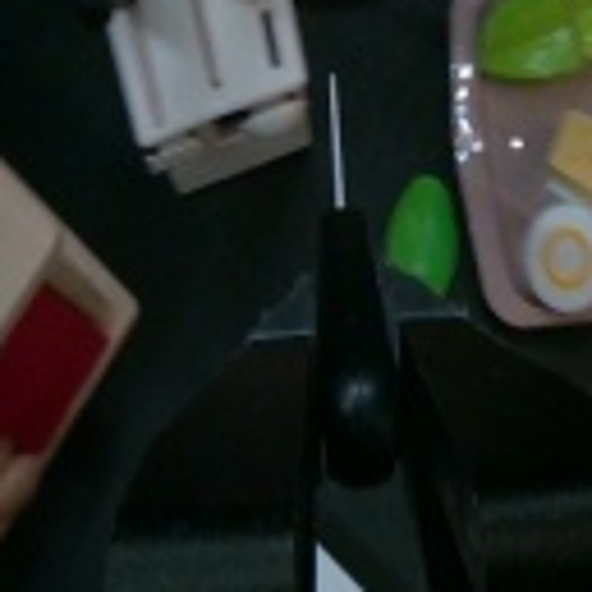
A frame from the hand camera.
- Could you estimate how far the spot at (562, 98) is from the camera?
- 36.4 centimeters
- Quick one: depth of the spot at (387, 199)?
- 36.7 centimeters
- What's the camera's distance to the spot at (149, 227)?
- 37.9 centimeters
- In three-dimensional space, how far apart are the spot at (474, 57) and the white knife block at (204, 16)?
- 16.2 centimeters
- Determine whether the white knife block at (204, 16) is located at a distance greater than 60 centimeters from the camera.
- no
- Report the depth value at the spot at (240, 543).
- 7.4 centimeters
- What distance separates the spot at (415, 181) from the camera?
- 35.7 centimeters
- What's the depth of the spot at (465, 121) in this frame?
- 36.4 centimeters
